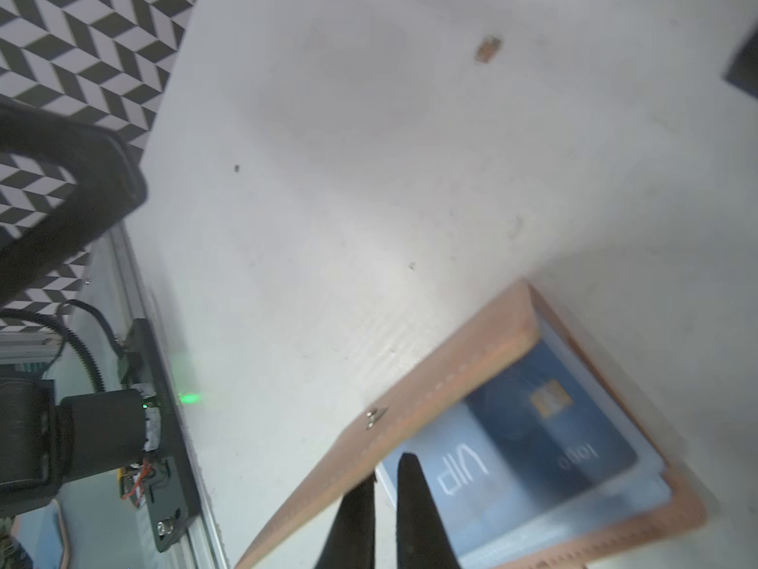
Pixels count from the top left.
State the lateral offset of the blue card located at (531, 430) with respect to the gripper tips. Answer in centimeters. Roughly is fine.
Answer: right: 6 cm
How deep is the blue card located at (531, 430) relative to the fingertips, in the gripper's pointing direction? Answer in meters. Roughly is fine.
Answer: 0.02 m
